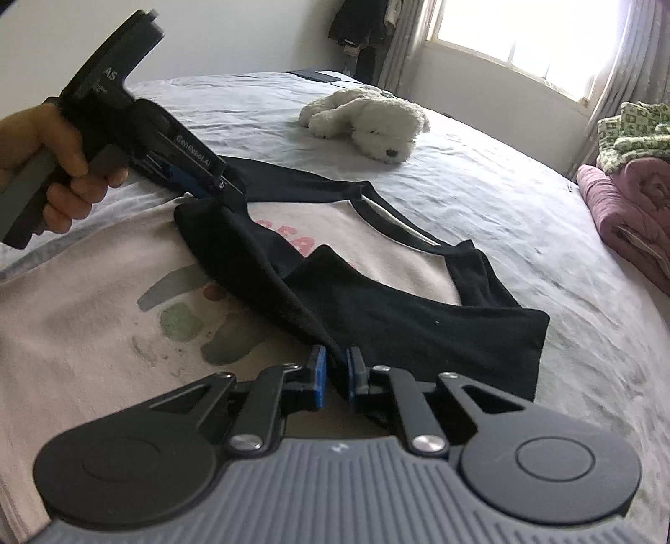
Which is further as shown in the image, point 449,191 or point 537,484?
point 449,191

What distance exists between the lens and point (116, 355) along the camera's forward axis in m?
0.162

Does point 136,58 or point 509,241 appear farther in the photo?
point 509,241

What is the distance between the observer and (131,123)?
0.145m

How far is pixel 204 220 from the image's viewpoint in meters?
0.253

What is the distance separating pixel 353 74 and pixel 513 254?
100.81 inches

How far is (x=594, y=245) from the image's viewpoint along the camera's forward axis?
524 millimetres

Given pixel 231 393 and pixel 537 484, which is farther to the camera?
pixel 231 393

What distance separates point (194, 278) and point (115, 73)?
0.543 feet

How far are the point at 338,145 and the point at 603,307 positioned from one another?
0.531 meters

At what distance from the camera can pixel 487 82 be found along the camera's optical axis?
1.820 metres

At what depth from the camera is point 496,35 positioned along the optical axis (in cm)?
165.8

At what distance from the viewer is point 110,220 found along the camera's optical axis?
25.8 centimetres

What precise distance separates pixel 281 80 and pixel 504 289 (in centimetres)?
127.7

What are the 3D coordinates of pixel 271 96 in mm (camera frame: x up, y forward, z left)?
(570, 841, 206)

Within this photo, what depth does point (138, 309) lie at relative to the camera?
19.3cm

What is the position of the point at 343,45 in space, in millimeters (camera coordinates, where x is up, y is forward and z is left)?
(1889, 2013, -53)

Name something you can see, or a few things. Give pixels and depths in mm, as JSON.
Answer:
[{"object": "black sleeve", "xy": [260, 260], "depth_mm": 218}]
